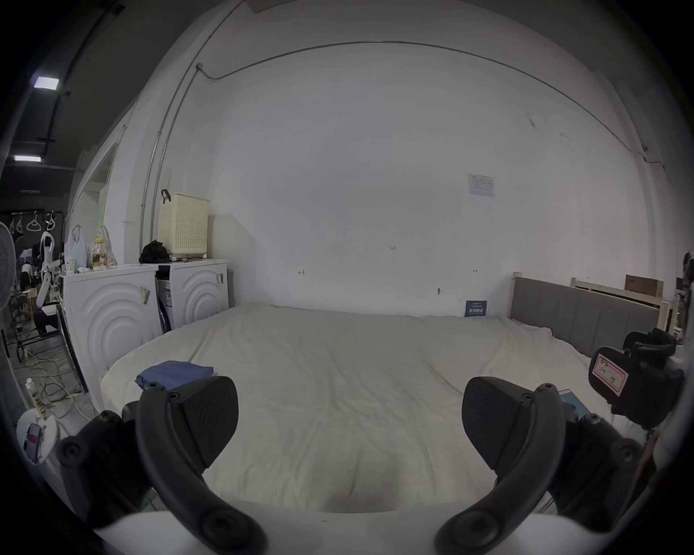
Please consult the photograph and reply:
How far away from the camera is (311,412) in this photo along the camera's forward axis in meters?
0.447

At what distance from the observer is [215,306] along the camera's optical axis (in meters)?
1.296

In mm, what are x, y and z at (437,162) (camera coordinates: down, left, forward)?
(-834, -647, 1246)

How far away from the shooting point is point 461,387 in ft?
1.724

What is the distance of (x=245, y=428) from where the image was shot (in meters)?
0.360

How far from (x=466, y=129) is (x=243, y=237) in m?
2.014

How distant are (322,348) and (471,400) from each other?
784mm

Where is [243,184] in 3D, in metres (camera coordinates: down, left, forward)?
(-0.787, 0.872, 1.479)

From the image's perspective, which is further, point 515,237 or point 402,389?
point 515,237

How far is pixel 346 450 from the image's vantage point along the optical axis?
336mm

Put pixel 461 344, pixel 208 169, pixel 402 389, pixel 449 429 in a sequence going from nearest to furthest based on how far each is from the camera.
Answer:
pixel 449 429, pixel 402 389, pixel 461 344, pixel 208 169

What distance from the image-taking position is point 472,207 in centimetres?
124.2

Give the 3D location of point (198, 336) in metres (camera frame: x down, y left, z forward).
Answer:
(0.273, 0.690, 0.772)

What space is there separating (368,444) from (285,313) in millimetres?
1021

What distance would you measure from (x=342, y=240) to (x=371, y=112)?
1.062 metres

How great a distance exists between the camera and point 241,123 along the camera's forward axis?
1.422 meters

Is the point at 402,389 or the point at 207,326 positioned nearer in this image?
the point at 402,389

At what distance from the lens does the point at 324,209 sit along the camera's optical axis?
4.597 ft

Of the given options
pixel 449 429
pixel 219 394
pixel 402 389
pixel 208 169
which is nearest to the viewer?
pixel 219 394

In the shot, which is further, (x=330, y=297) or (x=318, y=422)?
(x=330, y=297)

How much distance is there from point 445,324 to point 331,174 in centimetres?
126.6

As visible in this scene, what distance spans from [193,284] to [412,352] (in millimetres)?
1309

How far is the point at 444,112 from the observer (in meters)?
1.173
